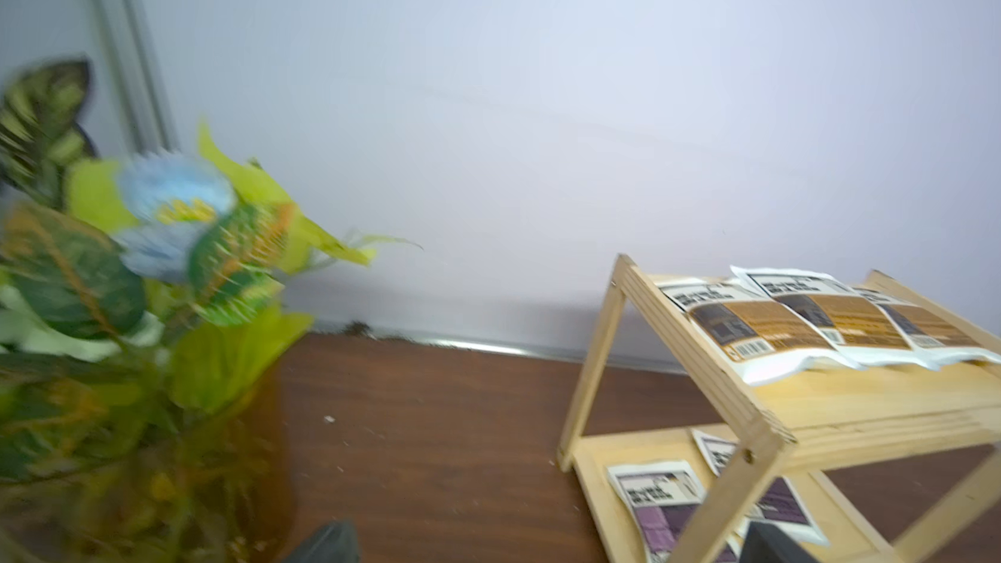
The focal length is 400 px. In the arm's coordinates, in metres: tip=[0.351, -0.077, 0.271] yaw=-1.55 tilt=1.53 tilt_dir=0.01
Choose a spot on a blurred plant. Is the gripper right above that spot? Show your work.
Blurred plant: pixel (121, 298)
Going straight down, the gripper lands: below the picture
Offset right in the picture ~ -0.196 m
Offset up in the picture ~ 0.110 m
Picture right, in the arm's axes = (cos(yaw), sin(yaw)) = (cos(-1.55), sin(-1.55)) = (0.021, -1.000)
Picture up, in the arm's axes = (-sin(yaw), cos(yaw)) = (1.000, 0.021)
Move = offset right * picture right + offset up * picture up = -0.196 * (0.021, -1.000) + 0.110 * (1.000, 0.021) = (0.106, 0.198) m
Goal = tip + move = (0.351, -0.077) + (0.106, 0.198) = (0.457, 0.121) m
Distance to move = sqrt(0.106**2 + 0.198**2) = 0.225 m
Lined up (within 0.02 m)? 0.225 >= 0.02, so no
